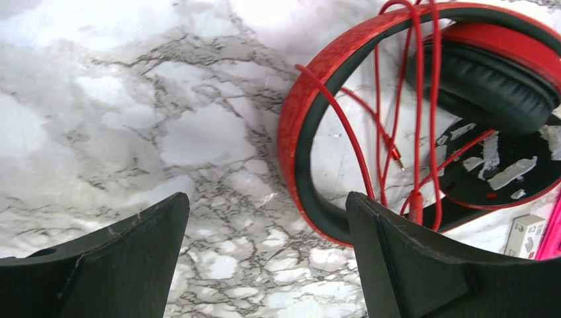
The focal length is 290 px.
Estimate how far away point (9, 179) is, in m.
0.151
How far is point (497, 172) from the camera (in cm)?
19.9
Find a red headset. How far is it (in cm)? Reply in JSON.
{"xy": [497, 50], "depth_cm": 14.5}
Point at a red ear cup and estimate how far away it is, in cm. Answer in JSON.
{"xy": [499, 82], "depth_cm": 14.7}
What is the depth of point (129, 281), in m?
0.090
